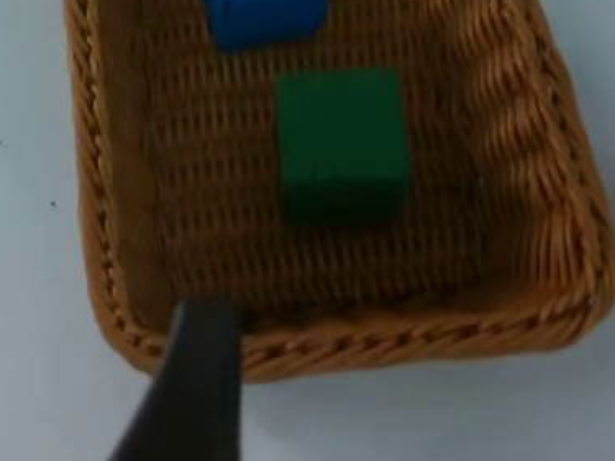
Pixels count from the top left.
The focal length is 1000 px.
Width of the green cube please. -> 5 cm, roughly.
